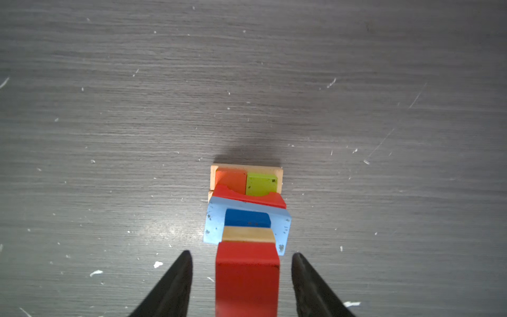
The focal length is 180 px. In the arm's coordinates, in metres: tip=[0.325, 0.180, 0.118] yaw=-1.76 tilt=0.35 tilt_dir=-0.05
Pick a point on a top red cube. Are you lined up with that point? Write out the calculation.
Top red cube: at (247, 276)
Spot straight below the gripper: (243, 260)
Gap right in the picture ≈ 0.003 m
Gap up in the picture ≈ 0.000 m
Picture right, in the arm's axes = (cos(yaw), sin(yaw)) = (cos(-1.76), sin(-1.76)) = (-0.188, -0.982)
Picture up, in the arm's axes = (-sin(yaw), cos(yaw)) = (0.982, -0.188)
Move = gap right × picture right + gap up × picture up = 0.003 × (-0.188, -0.982) + 0.000 × (0.982, -0.188) = (-0.001, -0.003) m
Goal = tip + move = (0.325, 0.180) + (-0.001, -0.003) = (0.324, 0.177) m
Length of the move = √((-0.001)² + (-0.003)²) = 0.003 m
Lined up (within 0.02 m)? 0.003 < 0.02, so yes
